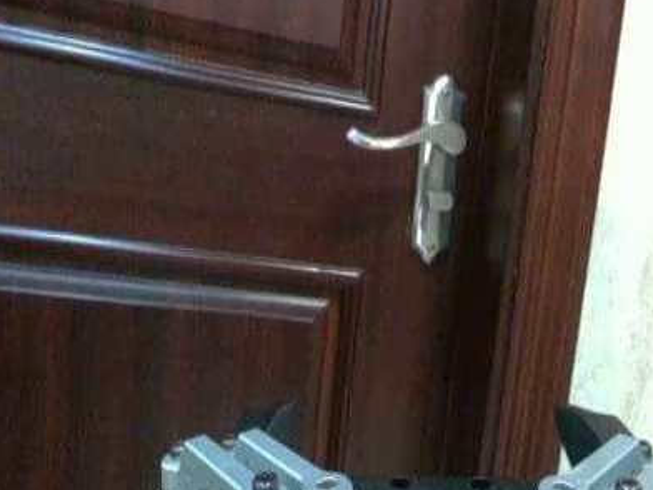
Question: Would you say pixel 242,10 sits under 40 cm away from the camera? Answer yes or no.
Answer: No.

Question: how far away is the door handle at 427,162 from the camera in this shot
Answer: 55.6 cm.

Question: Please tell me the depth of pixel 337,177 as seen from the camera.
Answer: 56.0 cm.

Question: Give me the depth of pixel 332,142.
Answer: 55.5 cm.

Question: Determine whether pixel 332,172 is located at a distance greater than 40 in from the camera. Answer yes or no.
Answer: No.

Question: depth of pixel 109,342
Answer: 56.7 cm.

